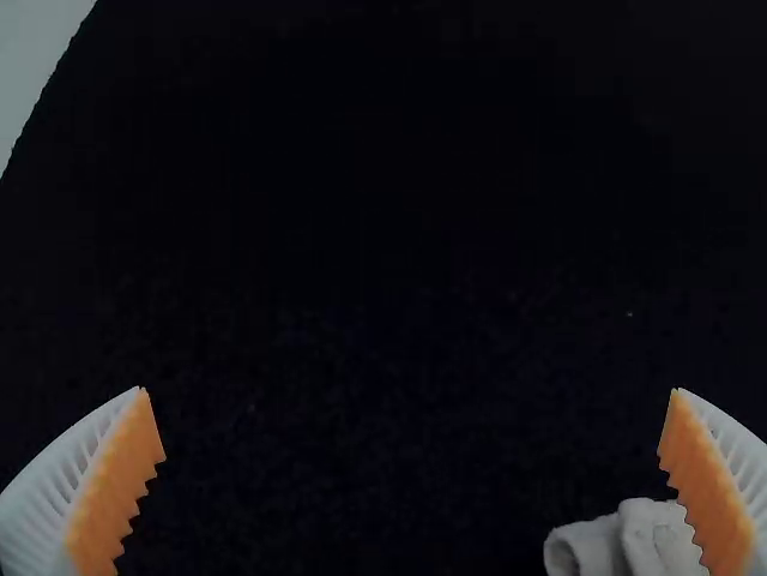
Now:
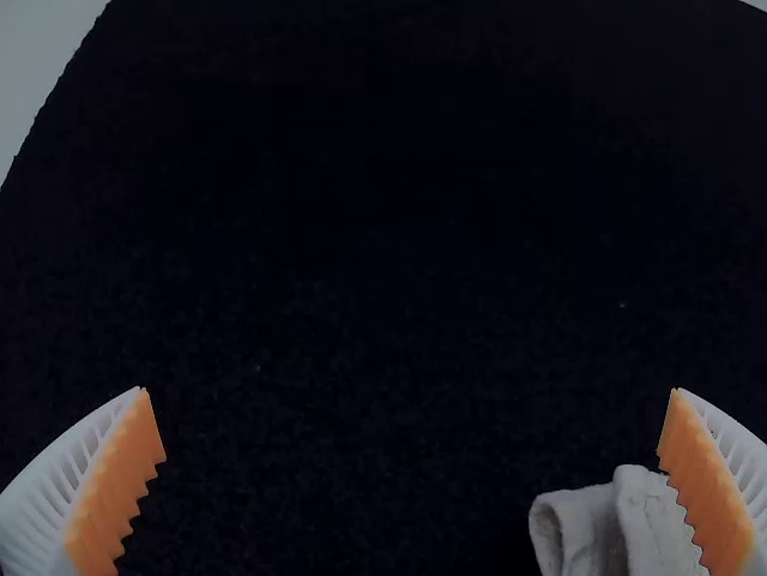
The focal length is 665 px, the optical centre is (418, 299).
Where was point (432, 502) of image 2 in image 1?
[439, 538]
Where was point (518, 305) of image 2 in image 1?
[520, 322]
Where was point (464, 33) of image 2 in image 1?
[450, 28]
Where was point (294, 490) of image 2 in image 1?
[296, 534]
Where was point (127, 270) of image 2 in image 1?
[112, 310]
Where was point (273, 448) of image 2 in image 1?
[273, 492]
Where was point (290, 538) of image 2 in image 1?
out of view
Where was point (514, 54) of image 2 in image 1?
[504, 48]
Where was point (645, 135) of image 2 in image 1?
[643, 126]
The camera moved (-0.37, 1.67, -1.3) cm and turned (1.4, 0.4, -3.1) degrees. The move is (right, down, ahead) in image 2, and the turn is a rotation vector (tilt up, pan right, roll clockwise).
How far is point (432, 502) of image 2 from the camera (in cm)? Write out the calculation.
Match in image 1: (439, 538)
Lens distortion: too large to triangulate
Depth ≈ 23.3 cm
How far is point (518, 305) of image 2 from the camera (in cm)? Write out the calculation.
Match in image 1: (520, 322)
Lens distortion: small
Corrected for the turn = (520, 322) rotated by (-1.4, -0.4, 3.1) degrees = (514, 344)
Shift in y = 344 − 305 = 39 px
Pixels from centre = 344 − 299 = 45 px
Depth = (focal length × move down − pixels from centre × move ahead) / shift = (665 × 1.67 − 45 × (-1.3)) / 39 = (1110.55 − (-58.5)) / 39 = 1169.05 / 39 = 30.0 cm
